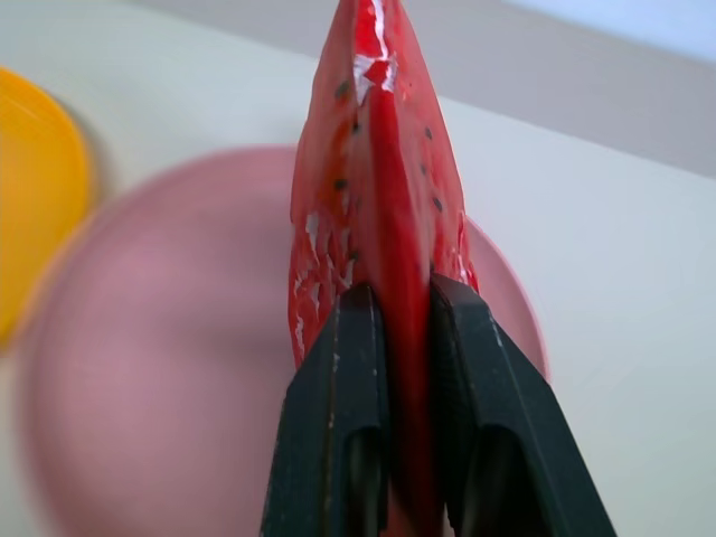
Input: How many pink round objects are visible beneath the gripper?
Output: There is one pink round object.
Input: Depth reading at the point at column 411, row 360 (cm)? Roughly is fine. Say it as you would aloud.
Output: seven centimetres
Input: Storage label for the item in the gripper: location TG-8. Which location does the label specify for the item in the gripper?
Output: The label specifies location TG-8.
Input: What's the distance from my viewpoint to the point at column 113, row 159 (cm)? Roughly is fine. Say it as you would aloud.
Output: twenty-three centimetres
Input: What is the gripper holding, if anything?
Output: A glossy red object with dark specks.
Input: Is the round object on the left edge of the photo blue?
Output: No, it is yellow-orange.
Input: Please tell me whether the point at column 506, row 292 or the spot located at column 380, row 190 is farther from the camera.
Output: the point at column 506, row 292
